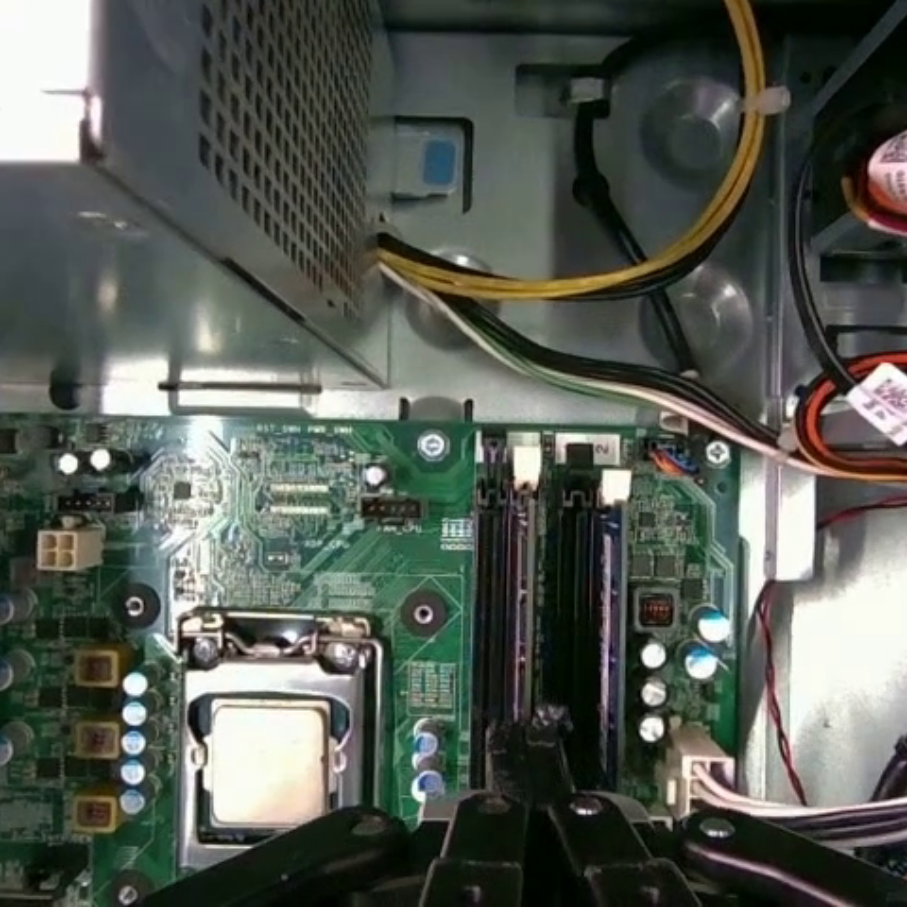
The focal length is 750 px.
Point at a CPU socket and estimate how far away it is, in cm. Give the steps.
Location: (282, 688)
Opposite edges: (185, 739), (377, 738)
Size in the image = sqrt((377 - 185)^2 + (739 - 738)^2) = 192 px
True size: about 4.8 cm
Depth = focal length * true size / size in the image = 750 * 4.8 / 192 = 18.8 cm
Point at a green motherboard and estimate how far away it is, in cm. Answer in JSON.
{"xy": [169, 641], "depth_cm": 19.2}
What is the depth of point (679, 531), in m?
0.19
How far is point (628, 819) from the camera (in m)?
0.11
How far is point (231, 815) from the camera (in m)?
0.19
